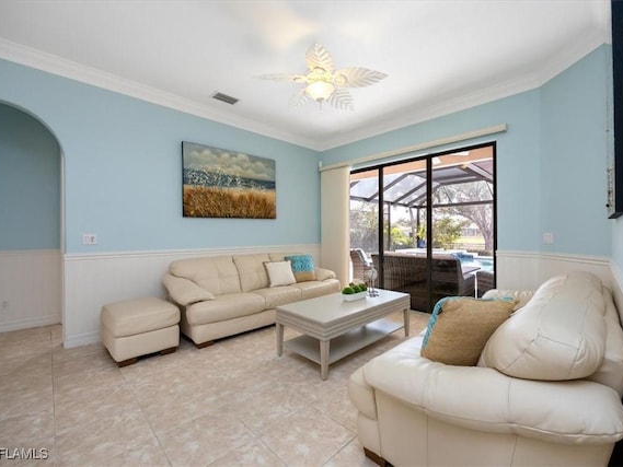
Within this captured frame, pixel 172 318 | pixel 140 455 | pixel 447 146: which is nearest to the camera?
pixel 140 455

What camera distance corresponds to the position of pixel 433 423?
3.65 feet

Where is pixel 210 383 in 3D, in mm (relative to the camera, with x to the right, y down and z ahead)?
(-780, 1174, 2207)

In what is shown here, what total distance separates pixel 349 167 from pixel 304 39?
8.44 feet

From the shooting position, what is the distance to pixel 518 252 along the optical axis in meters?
3.03

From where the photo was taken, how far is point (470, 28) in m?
2.23

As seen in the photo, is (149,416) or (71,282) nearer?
(149,416)

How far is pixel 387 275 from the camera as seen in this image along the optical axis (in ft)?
14.4

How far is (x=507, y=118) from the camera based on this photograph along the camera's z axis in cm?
308

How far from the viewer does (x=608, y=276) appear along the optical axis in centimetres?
221

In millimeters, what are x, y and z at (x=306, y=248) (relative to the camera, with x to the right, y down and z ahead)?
(-84, 282, 5091)

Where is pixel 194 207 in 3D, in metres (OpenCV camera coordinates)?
(-1.53, -0.35, 3.73)

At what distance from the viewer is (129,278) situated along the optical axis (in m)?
3.28

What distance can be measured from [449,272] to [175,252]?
3590mm

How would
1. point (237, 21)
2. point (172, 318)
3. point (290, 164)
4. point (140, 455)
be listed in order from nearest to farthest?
point (140, 455) < point (237, 21) < point (172, 318) < point (290, 164)

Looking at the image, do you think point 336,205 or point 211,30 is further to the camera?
point 336,205

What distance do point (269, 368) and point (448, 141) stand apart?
3.35 m

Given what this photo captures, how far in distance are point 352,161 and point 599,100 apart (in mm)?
2998

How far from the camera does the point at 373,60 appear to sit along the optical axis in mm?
2683

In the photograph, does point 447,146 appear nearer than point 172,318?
No

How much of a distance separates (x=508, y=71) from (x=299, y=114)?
2530mm

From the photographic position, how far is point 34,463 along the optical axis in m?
1.49

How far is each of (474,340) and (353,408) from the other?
1092mm
